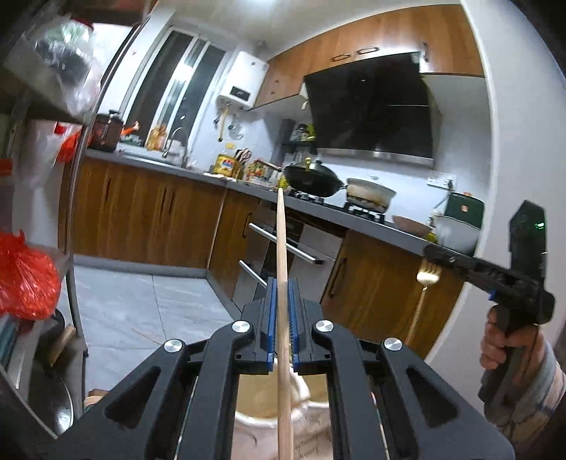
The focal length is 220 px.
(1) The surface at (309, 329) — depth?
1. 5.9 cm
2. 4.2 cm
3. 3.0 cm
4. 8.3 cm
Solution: 4
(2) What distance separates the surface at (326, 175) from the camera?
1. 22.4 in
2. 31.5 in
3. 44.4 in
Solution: 3
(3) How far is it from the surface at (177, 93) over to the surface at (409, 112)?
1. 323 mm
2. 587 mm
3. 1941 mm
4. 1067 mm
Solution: 3
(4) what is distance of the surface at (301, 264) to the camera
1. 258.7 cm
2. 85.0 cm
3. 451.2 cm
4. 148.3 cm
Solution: 2
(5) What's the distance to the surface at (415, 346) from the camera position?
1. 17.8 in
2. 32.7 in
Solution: 1
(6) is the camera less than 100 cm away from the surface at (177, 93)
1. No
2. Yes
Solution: 1
